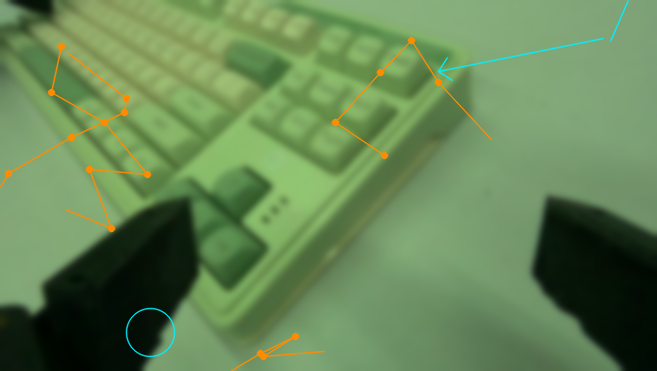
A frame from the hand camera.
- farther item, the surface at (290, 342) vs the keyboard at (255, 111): The keyboard at (255, 111).
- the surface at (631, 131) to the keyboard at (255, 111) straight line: 16.5cm.
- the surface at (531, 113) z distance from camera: 16.9cm.
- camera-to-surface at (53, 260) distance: 17.2cm.
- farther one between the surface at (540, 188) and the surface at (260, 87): The surface at (260, 87).
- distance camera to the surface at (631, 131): 15.1cm.
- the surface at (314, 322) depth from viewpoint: 13.2cm.
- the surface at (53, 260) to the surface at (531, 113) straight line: 24.2cm.
